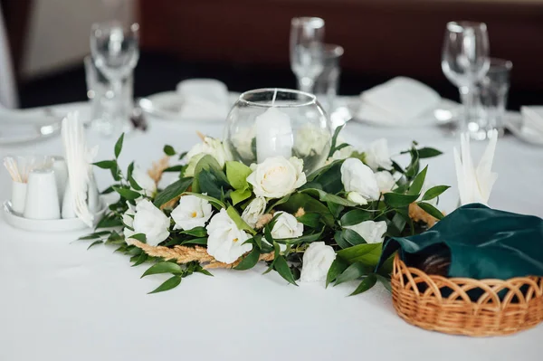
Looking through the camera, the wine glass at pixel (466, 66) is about 2.08 metres away.
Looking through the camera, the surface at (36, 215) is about 1.64 metres away.
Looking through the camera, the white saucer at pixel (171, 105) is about 2.25 metres away.
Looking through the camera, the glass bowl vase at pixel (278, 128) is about 1.57 metres away.
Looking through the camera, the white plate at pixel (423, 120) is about 2.16 metres away.
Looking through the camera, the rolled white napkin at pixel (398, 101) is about 2.18 metres away.
